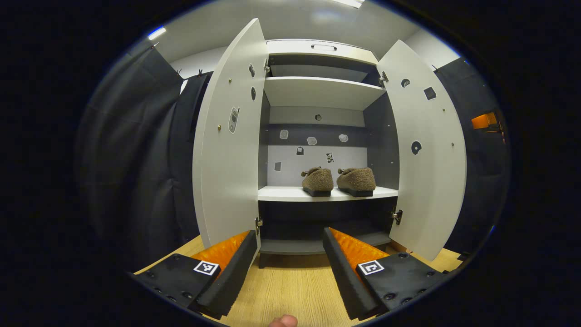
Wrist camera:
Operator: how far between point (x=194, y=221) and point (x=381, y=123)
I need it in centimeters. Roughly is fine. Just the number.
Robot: 134
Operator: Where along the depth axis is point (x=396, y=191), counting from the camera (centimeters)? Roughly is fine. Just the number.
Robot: 43
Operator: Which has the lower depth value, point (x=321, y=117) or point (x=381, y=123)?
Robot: point (x=381, y=123)
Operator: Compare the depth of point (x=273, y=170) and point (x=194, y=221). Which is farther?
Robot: point (x=194, y=221)
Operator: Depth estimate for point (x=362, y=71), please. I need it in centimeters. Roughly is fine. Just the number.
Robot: 50
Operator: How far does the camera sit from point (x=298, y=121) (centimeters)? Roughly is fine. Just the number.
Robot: 66
